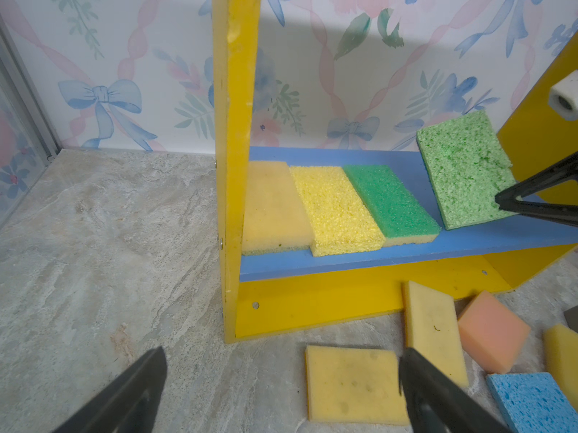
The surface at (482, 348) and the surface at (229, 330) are 340 mm apart.
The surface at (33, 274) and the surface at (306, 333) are 370 mm apart.
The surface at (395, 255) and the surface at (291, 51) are 449 mm apart.
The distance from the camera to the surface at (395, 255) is 256 mm.
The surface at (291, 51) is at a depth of 508 mm.
